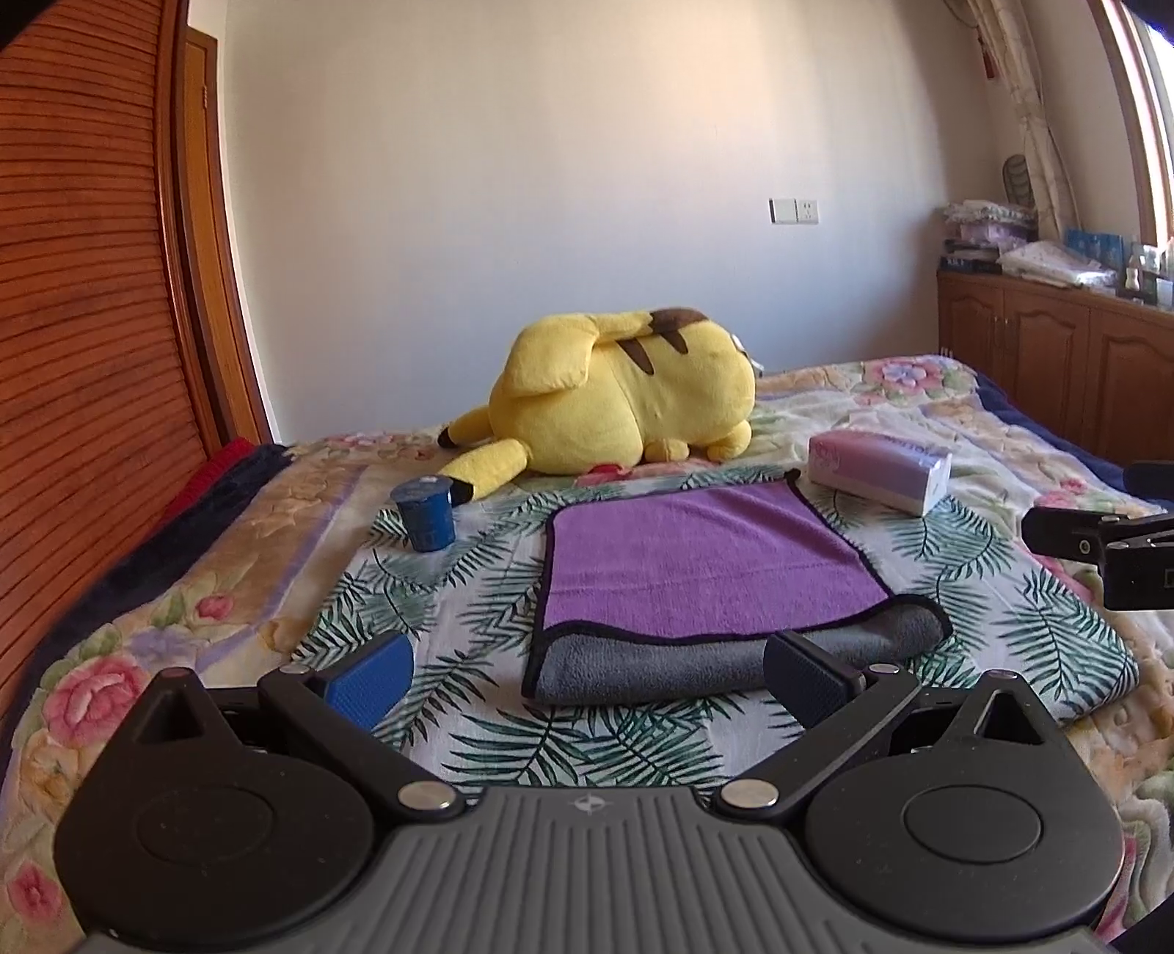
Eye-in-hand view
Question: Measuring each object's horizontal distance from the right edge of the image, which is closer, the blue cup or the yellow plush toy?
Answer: The yellow plush toy

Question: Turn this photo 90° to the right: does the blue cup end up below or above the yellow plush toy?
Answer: Above

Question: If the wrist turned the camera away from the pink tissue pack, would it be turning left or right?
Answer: Left

